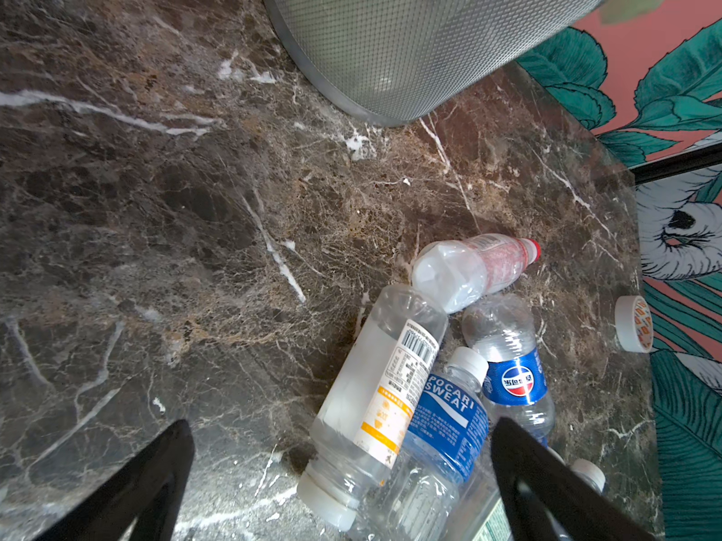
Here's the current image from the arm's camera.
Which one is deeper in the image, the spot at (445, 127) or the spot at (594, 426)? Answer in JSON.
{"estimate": "spot at (594, 426)"}

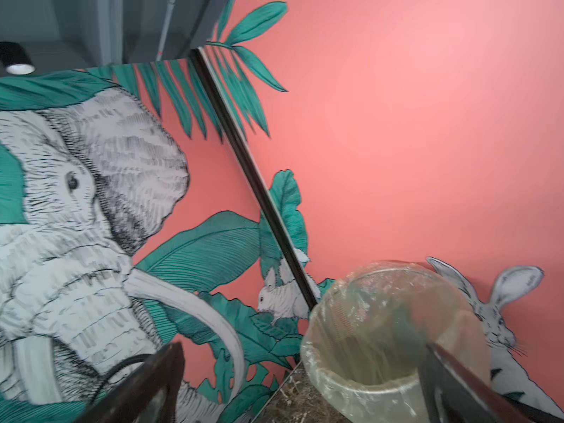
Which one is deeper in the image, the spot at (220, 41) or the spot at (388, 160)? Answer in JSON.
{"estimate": "spot at (220, 41)"}

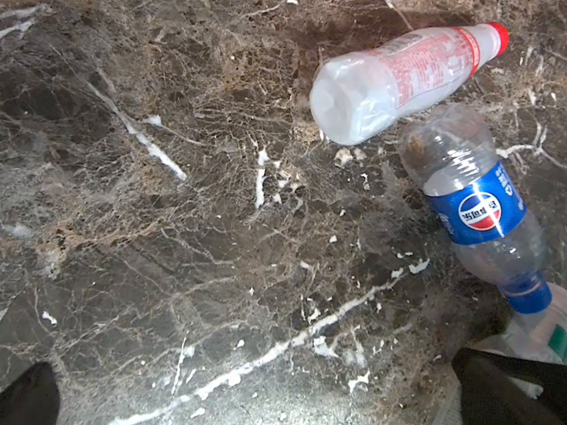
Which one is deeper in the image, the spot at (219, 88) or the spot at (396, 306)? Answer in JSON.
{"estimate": "spot at (396, 306)"}

